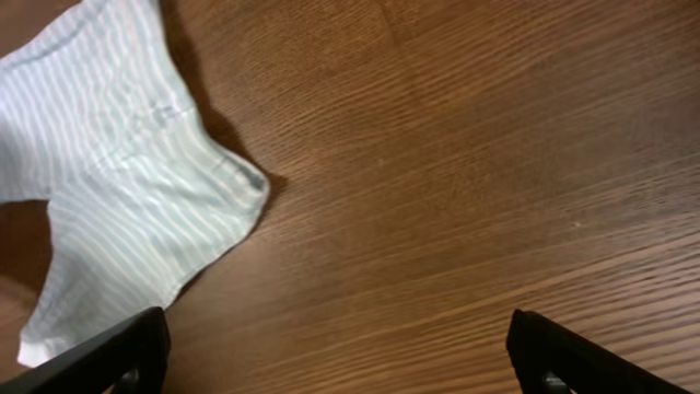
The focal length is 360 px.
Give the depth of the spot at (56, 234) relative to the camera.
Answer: 0.293 m
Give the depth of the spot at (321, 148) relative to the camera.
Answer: 0.230 m
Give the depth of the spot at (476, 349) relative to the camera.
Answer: 0.230 m
